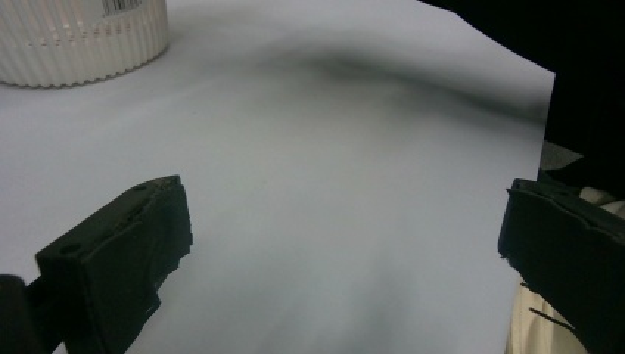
Which is farther away in this picture, the surface at (25,189) or the basket @ (74,44)?
Answer: The basket @ (74,44)
Measure the surface at (302,208) to the basket @ (74,44), straight line. No need to be exact.
Answer: 189 millimeters
The surface at (71,47): less than 90 millimeters from camera?
Answer: No
the camera and the surface at (350,162) more than 400 millimeters apart?
Answer: No
For my depth test, please say which of the surface at (202,263) and the surface at (142,236) is the farther object.
Answer: The surface at (202,263)
